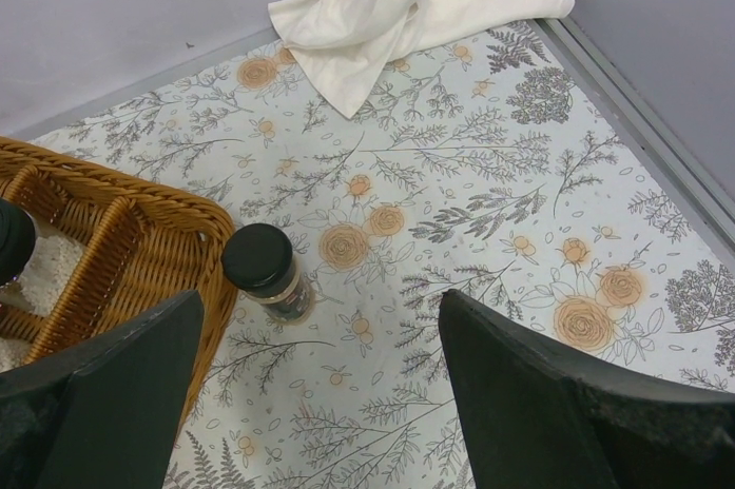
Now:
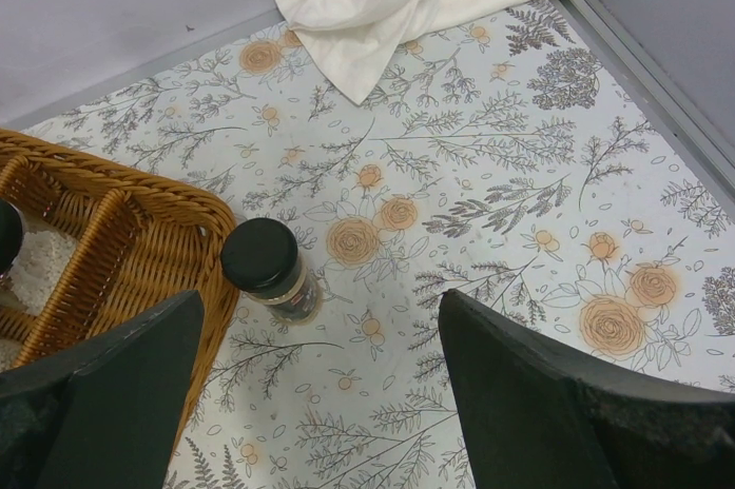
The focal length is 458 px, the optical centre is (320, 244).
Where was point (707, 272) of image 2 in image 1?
[669, 274]
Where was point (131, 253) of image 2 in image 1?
[134, 257]
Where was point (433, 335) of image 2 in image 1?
[419, 334]
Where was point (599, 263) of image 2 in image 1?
[572, 267]
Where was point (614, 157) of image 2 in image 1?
[586, 168]
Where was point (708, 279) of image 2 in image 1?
[670, 281]
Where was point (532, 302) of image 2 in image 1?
[510, 303]
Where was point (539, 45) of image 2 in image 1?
[517, 64]
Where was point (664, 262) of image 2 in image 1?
[631, 266]
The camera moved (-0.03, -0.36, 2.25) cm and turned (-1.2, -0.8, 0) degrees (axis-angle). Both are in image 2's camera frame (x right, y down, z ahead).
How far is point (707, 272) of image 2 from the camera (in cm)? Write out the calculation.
In image 1: (669, 274)
Lens distortion: small
Corrected for the turn = (669, 274) rotated by (1.2, 0.8, 0) degrees = (679, 265)
Disparity in x = 679 - 707 = -28 px
Pixels from centre = 679 - 320 = 359 px
Depth = (focal length * move right - pixels from centre * move ahead) / disparity = (458 * (-0.03) - 359 * 2.25) / (-28) = (-13.74 - 807.75) / (-28) = -821.49 / (-28) = 29.3 cm
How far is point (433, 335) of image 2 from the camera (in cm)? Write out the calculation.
In image 1: (419, 334)
Lens distortion: small
Corrected for the turn = (419, 334) rotated by (1.2, 0.8, 0) degrees = (425, 324)
Disparity in y = 324 - 335 = -11 px
Pixels from centre = 324 - 244 = 80 px
Depth = (focal length * move down - pixels from centre * move ahead) / disparity = (458 * (-0.36) - 80 * 2.25) / (-11) = (-164.88 - 180) / (-11) = -344.88 / (-11) = 31.4 cm
